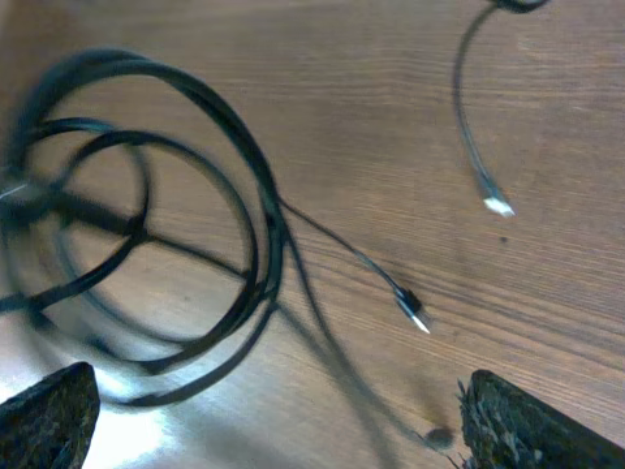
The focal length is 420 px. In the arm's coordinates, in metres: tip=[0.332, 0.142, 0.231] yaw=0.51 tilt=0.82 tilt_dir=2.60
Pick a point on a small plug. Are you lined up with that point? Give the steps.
Small plug: at (409, 301)
Going straight down, the gripper lands at: (447, 360)
Offset right in the image ≈ -0.024 m
Offset up in the image ≈ 0.043 m
Image right, in the arm's axes = (cos(yaw), sin(yaw)) = (cos(0.51), sin(0.51)) = (0.873, 0.488)
Image up, in the arm's axes = (-sin(yaw), cos(yaw)) = (-0.488, 0.873)
Move = offset right · image right + offset up · image up = -0.024 · (0.873, 0.488) + 0.043 · (-0.488, 0.873) = (-0.042, 0.026) m
Target = tip + move = (0.332, 0.142) + (-0.042, 0.026) = (0.290, 0.168) m
Length of the move = √((-0.042)² + 0.026²) = 0.049 m
Lined up (within 0.02 m)? 0.049 ≥ 0.02, so no
